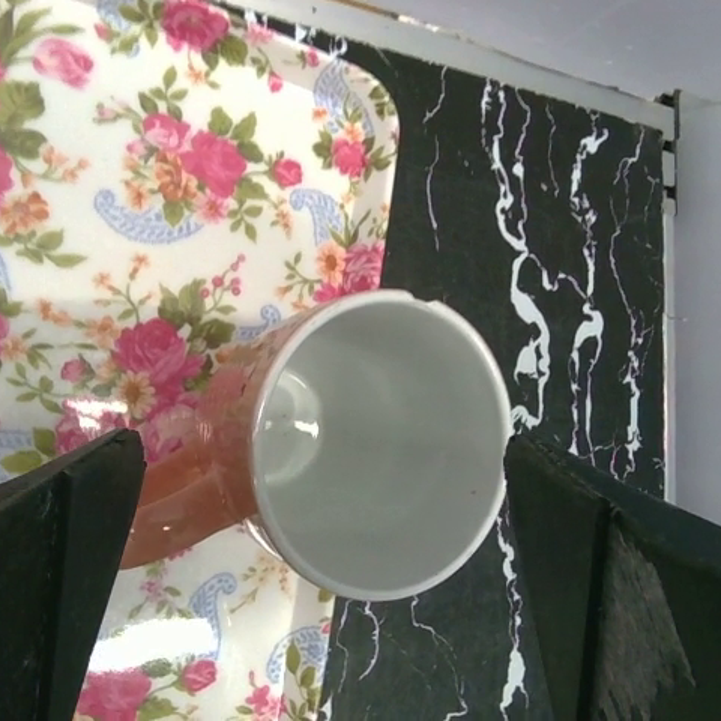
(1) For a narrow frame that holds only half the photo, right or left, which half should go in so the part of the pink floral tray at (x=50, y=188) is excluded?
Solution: Right.
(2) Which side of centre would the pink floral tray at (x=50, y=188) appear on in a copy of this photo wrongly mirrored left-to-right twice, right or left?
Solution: Left.
